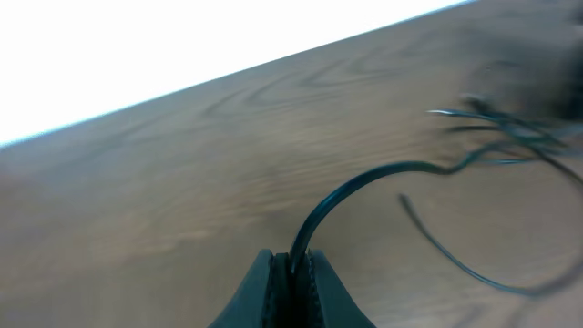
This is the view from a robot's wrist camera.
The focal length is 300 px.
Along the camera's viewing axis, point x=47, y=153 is 22.8 in out.
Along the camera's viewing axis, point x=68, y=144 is 23.0 in out.
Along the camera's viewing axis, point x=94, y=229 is 18.0 in out.
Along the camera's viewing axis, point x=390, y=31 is 24.0 in out.
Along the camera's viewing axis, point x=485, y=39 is 21.6 in out.
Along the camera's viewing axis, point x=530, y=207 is 14.3 in out.
